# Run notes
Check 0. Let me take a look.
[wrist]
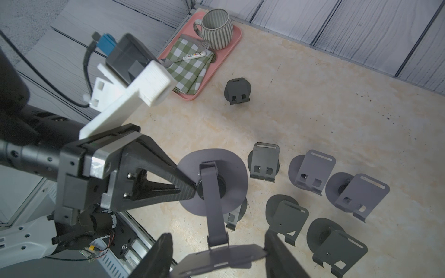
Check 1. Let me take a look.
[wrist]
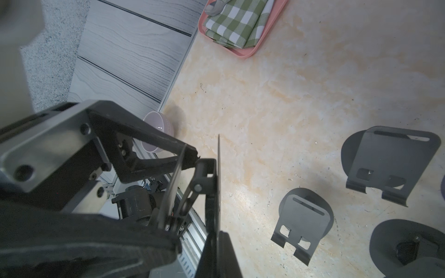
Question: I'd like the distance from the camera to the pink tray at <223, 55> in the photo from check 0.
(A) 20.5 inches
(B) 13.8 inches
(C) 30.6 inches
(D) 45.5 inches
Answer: A

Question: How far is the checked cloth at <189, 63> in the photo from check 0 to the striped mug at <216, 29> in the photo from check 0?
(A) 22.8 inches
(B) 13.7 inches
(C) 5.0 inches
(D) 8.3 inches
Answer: C

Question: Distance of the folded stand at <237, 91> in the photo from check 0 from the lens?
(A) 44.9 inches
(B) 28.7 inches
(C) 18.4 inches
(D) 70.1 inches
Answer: C

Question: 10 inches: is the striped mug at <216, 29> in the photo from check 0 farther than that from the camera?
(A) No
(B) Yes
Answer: B

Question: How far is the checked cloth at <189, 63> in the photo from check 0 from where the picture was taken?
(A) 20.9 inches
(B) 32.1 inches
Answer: A

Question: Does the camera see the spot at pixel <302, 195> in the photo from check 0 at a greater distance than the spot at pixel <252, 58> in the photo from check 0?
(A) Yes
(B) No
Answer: B

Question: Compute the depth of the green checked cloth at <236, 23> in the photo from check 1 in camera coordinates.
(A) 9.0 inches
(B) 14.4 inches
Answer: B

